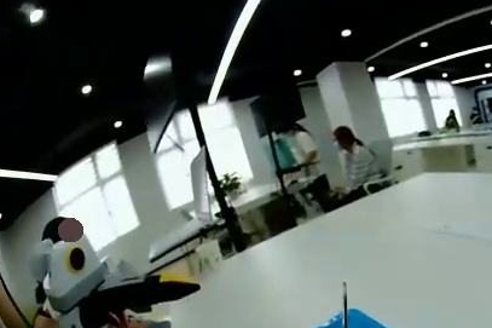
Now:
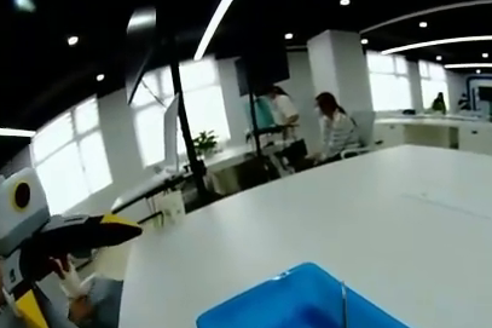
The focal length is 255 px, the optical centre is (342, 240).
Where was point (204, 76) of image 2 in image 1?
[221, 119]
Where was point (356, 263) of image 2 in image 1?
[390, 301]
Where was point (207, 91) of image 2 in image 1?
[225, 133]
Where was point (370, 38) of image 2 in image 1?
[376, 65]
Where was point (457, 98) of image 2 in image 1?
[468, 112]
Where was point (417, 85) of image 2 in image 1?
[428, 105]
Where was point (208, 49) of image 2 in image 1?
[221, 91]
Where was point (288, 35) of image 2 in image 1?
[297, 72]
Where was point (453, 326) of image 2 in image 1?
out of view
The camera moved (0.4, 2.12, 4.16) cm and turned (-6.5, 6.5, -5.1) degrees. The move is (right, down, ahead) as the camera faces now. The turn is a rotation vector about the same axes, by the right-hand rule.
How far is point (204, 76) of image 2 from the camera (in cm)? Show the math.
Match in image 1: (221, 119)
Lens distortion: too large to triangulate
Estimated depth ≈ 290.6 cm
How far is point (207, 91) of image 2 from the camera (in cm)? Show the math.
Match in image 1: (225, 133)
Lens distortion: too large to triangulate
Estimated depth ≈ 302.2 cm
